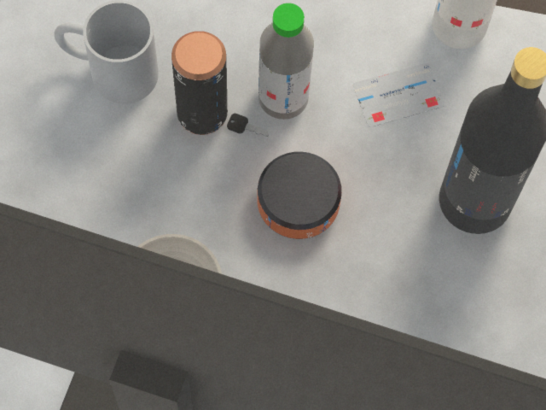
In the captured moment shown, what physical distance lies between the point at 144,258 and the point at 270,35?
0.524 metres

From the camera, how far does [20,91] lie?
1470 mm

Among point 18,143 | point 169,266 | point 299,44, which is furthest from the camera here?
point 18,143

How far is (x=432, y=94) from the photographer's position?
1478 millimetres

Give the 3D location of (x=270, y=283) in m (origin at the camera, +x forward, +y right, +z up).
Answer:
(1.397, -0.002, -0.078)

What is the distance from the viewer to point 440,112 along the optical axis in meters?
1.471

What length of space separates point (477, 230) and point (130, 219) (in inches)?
13.86

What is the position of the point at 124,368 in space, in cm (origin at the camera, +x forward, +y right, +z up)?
(107.3, -11.5, -12.6)

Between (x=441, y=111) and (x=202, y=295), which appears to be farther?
(x=441, y=111)

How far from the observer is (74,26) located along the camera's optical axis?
1406 millimetres

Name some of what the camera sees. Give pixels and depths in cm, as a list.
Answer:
- key (243,125): 145.7 cm
- bottle (285,63): 135.1 cm

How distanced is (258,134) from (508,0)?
2.522 ft

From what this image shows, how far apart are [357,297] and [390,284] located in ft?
0.118

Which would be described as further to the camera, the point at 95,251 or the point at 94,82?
the point at 94,82

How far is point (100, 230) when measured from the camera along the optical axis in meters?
1.414

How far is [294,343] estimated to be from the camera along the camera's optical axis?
916 mm

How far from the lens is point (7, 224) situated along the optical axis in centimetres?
88.3

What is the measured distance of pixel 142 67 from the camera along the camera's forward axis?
4.625ft
